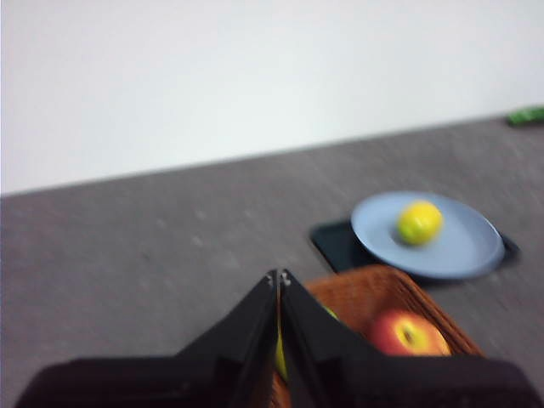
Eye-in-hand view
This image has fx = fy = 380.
- How wide is the lemon at pixel x=420, y=221, for grasping purposes, in m?
- about 0.065 m
- How far is the lemon at pixel x=420, y=221 from me, looking through this camera, in m?
- about 0.542 m
- please estimate depth for the basket at pixel x=357, y=292
Give it in m.
- about 0.433 m
